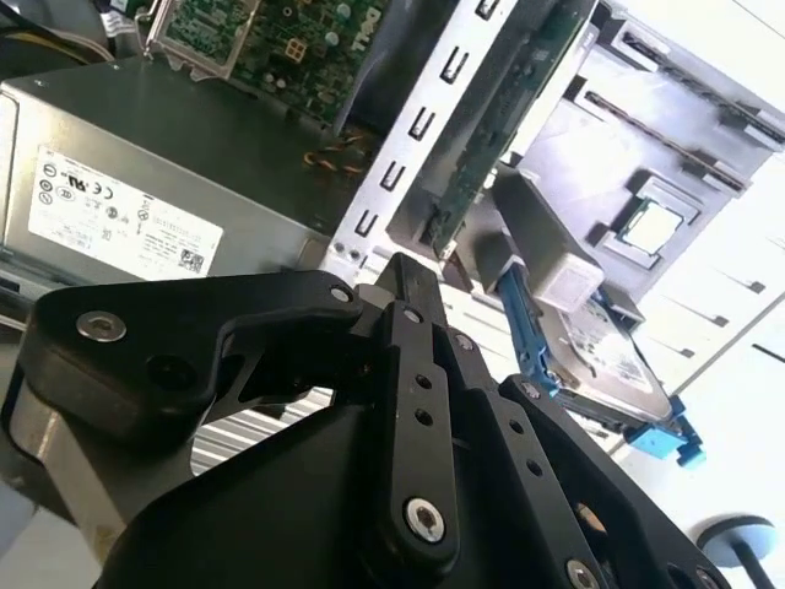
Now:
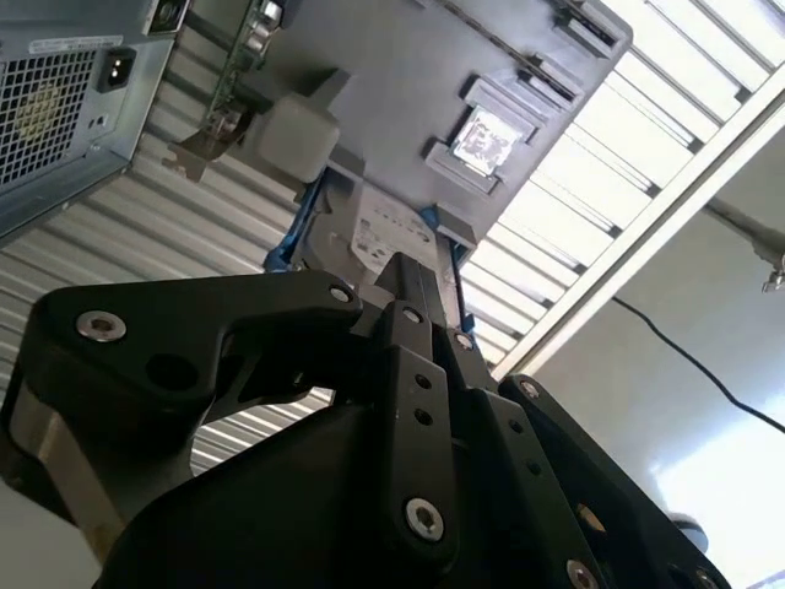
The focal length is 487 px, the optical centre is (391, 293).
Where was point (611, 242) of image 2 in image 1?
[753, 296]
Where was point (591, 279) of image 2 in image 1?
[733, 331]
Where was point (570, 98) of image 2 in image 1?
[738, 188]
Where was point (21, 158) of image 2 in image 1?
hidden
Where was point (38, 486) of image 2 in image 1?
on the gripper
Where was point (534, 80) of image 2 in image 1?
[707, 176]
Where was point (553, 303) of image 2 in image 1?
[694, 353]
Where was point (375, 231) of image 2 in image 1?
[575, 322]
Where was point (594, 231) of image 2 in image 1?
[738, 289]
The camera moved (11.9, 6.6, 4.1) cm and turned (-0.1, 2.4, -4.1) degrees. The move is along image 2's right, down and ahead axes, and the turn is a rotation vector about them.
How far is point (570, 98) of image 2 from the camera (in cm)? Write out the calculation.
Match in image 1: (738, 188)
Lens distortion: small
Corrected for the turn = (738, 188) rotated by (0.1, -2.4, 4.1) degrees = (715, 214)
Shift in x = 715 − 570 = 145 px
Pixels from centre = 715 − 391 = 324 px
Depth = (focal length × move right − pixels from centre × move ahead) / shift = (487 × 11.9 − 324 × 4.1) / 145 = (5795.3 − 1328.4) / 145 = 4466.9 / 145 = 30.8 cm
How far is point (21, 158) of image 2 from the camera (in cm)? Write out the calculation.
Match in image 1: hidden, so can't triangulate
Depth ≈ 24.2 cm
